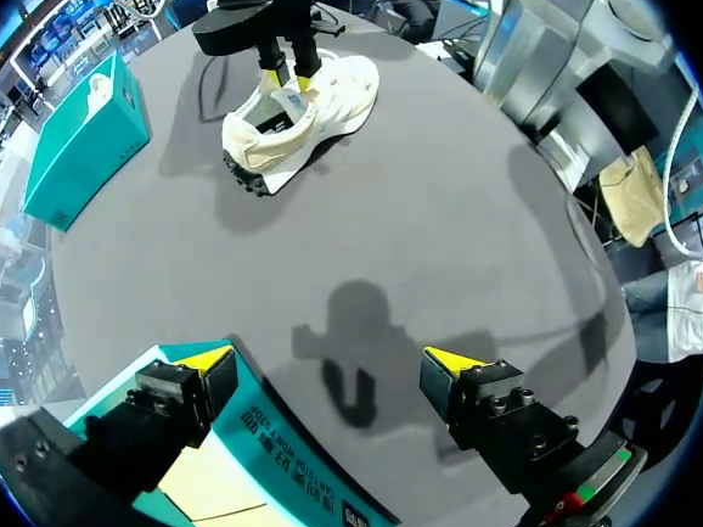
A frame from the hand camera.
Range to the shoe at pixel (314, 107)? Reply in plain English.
The shoe at pixel (314, 107) is at a depth of 0.267 meters.

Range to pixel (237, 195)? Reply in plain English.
Pixel (237, 195) is at a depth of 0.320 meters.

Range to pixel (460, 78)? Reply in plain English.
Pixel (460, 78) is at a depth of 0.408 meters.

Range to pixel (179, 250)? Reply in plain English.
Pixel (179, 250) is at a depth of 0.298 meters.

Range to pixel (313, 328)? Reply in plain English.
Pixel (313, 328) is at a depth of 0.288 meters.

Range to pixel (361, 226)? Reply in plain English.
Pixel (361, 226) is at a depth of 0.319 meters.

